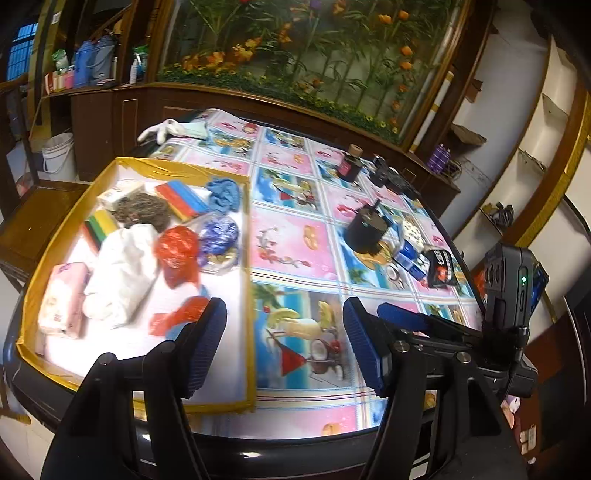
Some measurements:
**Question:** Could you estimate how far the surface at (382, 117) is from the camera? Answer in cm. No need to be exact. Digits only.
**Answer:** 131

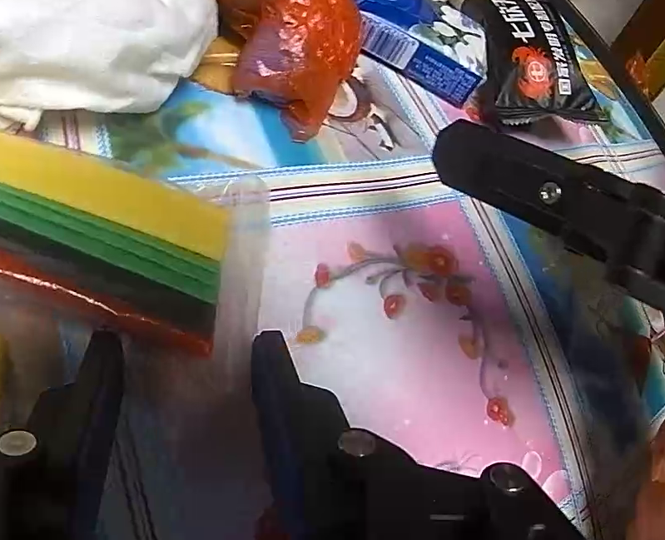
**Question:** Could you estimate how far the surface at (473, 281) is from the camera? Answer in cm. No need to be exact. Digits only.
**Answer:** 19

